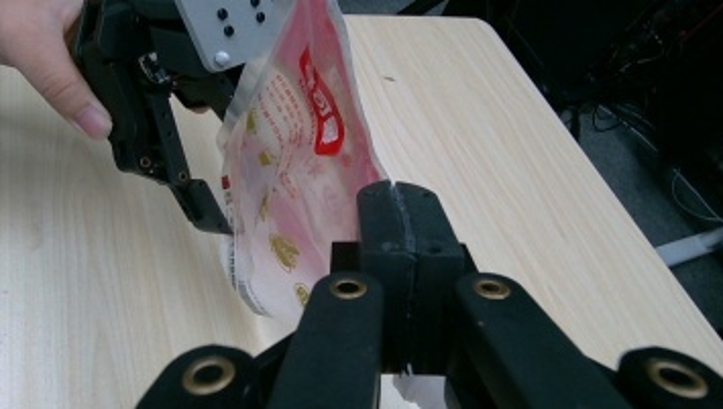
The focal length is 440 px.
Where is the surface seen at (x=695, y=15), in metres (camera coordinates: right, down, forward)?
(1.120, -0.636, 1.473)

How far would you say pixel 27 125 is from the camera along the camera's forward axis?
13.09 inches

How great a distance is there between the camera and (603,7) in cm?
126.3

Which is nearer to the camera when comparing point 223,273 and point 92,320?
point 92,320

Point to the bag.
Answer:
(294, 161)

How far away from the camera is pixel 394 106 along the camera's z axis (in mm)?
474

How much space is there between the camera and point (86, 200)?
318 mm

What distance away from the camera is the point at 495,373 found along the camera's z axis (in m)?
0.059

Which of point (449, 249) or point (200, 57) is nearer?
point (449, 249)

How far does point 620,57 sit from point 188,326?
179.4 centimetres

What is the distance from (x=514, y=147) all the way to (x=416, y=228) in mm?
448

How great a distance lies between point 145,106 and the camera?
0.217 metres

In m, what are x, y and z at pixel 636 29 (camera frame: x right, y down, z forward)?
(0.958, -0.611, 1.529)

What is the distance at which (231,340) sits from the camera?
30.3cm

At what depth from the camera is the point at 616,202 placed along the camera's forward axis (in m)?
0.511

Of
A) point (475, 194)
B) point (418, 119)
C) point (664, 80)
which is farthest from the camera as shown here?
point (664, 80)

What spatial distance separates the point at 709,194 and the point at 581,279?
158.2cm
